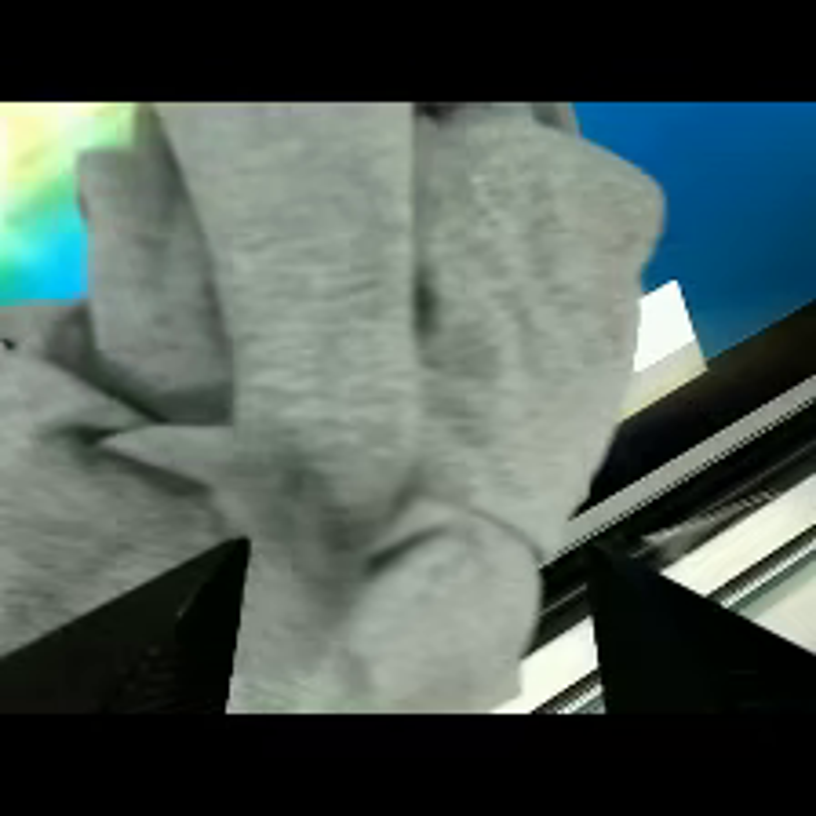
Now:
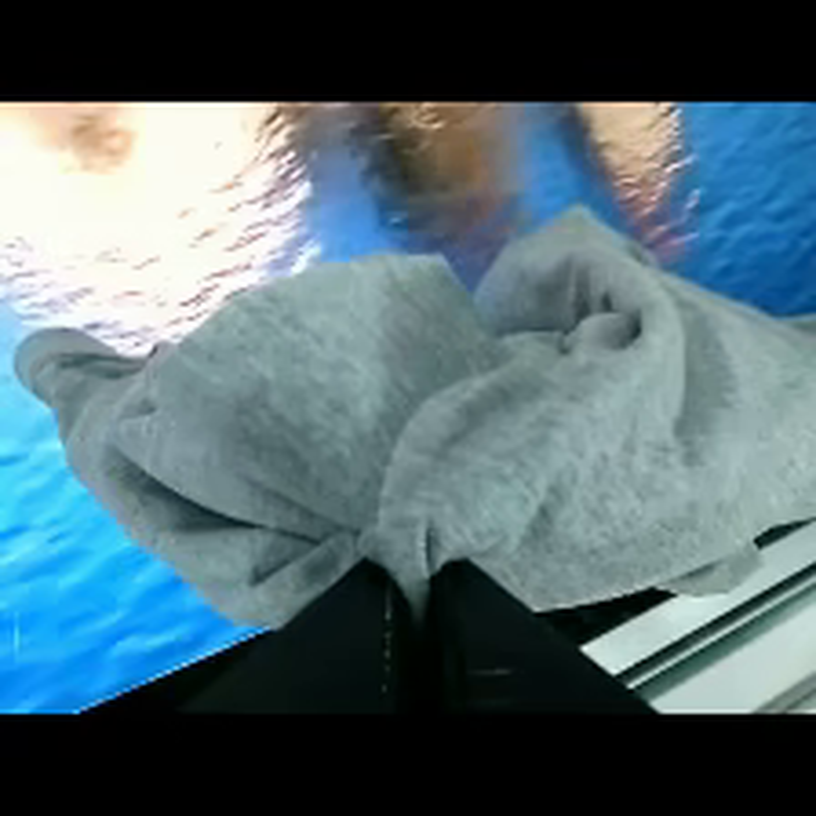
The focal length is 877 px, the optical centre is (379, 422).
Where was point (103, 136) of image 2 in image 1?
out of view
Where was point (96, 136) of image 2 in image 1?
out of view
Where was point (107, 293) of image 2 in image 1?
out of view
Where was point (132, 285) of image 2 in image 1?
out of view
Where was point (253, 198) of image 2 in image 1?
out of view
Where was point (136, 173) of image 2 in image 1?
out of view
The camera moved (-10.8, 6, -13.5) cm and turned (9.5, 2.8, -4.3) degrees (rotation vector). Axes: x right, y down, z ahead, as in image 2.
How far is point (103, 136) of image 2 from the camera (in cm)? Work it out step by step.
In image 1: out of view, so can't triangulate
Depth by eye ≈ 36.8 cm
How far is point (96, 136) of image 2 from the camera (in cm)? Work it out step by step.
In image 1: out of view, so can't triangulate
Depth by eye ≈ 36.7 cm
